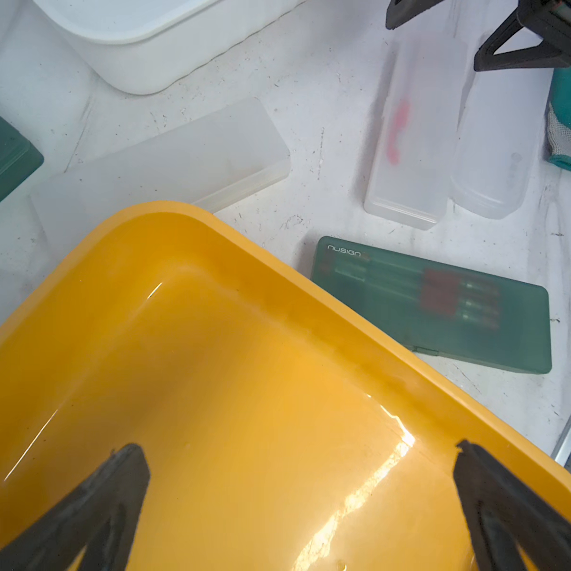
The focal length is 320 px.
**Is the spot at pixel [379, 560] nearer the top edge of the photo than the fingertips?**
No

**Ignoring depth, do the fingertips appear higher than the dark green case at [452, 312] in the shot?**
No

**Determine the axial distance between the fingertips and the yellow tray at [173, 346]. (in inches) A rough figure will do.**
Approx. 5 in

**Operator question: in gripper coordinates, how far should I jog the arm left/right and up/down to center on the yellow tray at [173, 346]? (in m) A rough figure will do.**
Left: 0.10 m / down: 0.06 m

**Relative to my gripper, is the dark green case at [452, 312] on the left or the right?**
Right

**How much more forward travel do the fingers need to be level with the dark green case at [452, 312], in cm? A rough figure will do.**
Approx. 16 cm

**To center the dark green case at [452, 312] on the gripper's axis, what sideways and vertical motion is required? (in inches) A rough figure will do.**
Right: 5 in / down: 2 in

